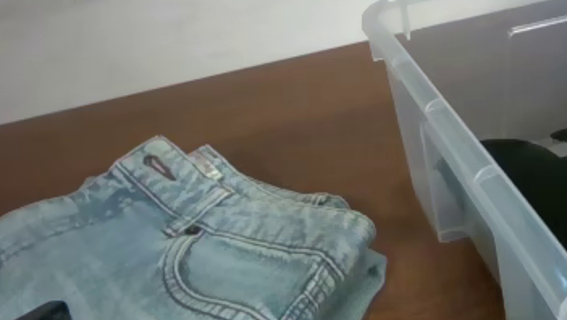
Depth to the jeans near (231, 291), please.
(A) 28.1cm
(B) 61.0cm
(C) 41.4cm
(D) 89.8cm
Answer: (A) 28.1cm
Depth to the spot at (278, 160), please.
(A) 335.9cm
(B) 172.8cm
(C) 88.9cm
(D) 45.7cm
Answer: (D) 45.7cm
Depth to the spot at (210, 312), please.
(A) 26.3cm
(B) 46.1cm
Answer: (A) 26.3cm
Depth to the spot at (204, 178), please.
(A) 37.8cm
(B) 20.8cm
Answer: (A) 37.8cm
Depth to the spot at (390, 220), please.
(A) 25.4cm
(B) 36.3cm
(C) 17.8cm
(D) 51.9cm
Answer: (B) 36.3cm
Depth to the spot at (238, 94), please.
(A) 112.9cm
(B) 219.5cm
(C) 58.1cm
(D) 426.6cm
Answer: (C) 58.1cm
